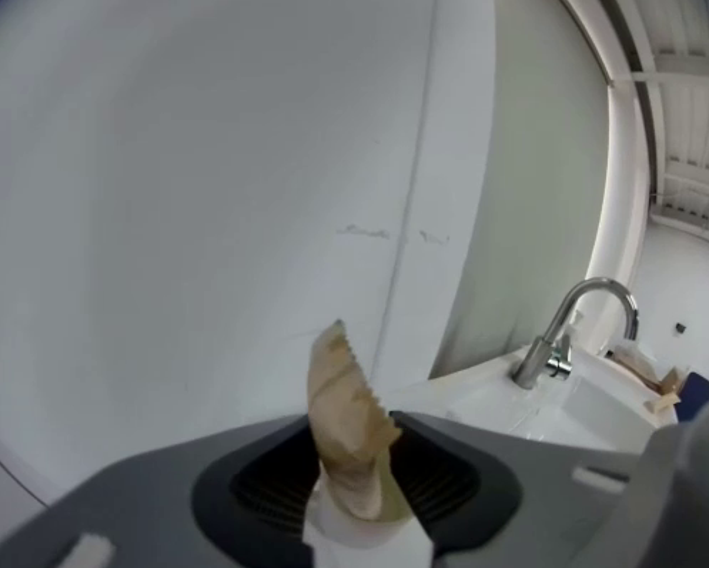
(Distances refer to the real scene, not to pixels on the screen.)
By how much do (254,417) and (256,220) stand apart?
0.199m

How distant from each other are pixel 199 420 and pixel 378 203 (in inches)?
11.08

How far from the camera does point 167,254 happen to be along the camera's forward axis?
0.131 metres

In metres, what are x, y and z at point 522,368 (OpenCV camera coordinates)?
(0.339, 0.161, 0.343)

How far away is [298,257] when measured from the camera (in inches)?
6.71

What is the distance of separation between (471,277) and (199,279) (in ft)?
1.680

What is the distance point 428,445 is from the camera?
0.198ft

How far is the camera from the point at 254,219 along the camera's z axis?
0.492 feet

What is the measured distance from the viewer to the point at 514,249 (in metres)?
0.518

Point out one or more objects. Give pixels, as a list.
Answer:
- beige toothbrush [348,428]

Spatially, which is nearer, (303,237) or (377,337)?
(303,237)

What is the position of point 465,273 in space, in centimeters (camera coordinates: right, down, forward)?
(25.3, -2.9, 46.1)

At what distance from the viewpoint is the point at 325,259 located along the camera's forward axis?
179 mm

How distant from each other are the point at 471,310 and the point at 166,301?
0.586 m

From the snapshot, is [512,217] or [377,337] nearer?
[377,337]

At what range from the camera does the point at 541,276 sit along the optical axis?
0.641m

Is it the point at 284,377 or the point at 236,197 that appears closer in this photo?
the point at 236,197

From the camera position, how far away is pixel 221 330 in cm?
16.1
